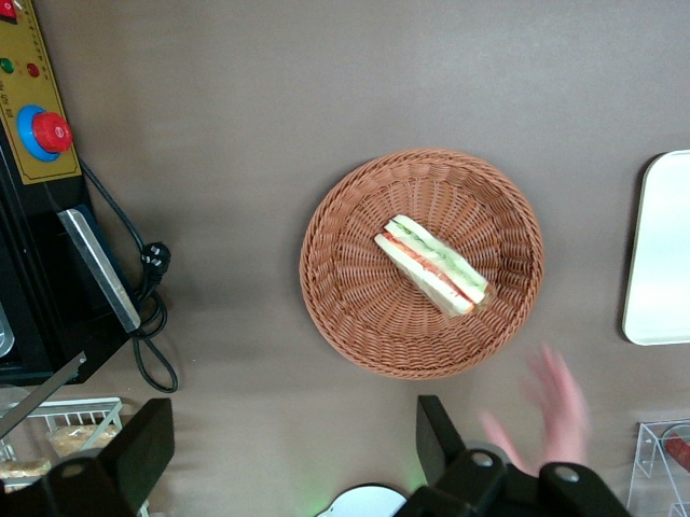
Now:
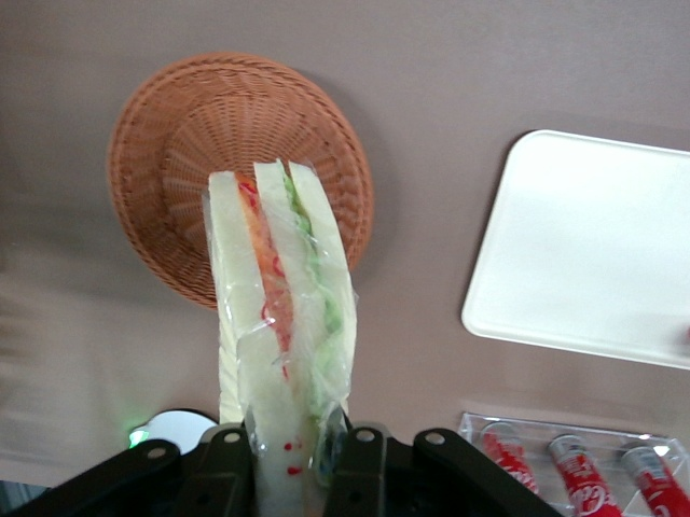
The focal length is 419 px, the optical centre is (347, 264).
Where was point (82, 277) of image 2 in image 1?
[258, 376]
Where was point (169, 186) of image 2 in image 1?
[343, 274]
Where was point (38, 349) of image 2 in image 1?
[216, 457]
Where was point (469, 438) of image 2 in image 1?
[653, 450]
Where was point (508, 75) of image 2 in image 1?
[630, 114]
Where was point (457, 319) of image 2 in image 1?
[619, 333]
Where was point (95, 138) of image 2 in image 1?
[269, 247]
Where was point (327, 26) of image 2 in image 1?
[468, 110]
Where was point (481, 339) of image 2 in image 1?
[646, 348]
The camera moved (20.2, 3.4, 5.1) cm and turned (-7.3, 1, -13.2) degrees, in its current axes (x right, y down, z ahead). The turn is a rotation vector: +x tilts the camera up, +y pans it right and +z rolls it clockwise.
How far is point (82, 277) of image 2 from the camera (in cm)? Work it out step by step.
Match in image 1: (258, 376)
Lens distortion: small
Corrected for the turn = (258, 376) rotated by (7.3, -1, 13.2) degrees = (236, 298)
Disparity in x = 236 - 82 = 154 px
Pixels from centre = 236 - 347 = -111 px
Depth = (focal length · move right - pixels from centre · move ahead) / disparity = (419 · 20.2 - (-111) · 5.1) / 154 = (8463.8 - (-566.1)) / 154 = 9029.9 / 154 = 58.6 cm
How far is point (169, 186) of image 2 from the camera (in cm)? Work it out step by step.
Match in image 1: (343, 274)
Lens distortion: small
Corrected for the turn = (343, 274) rotated by (7.3, -1, 13.2) degrees = (340, 219)
Disparity in x = 340 - 169 = 171 px
Pixels from centre = 340 - 347 = -7 px
Depth = (focal length · move right - pixels from centre · move ahead) / disparity = (419 · 20.2 - (-7) · 5.1) / 171 = (8463.8 - (-35.7)) / 171 = 8499.5 / 171 = 49.7 cm
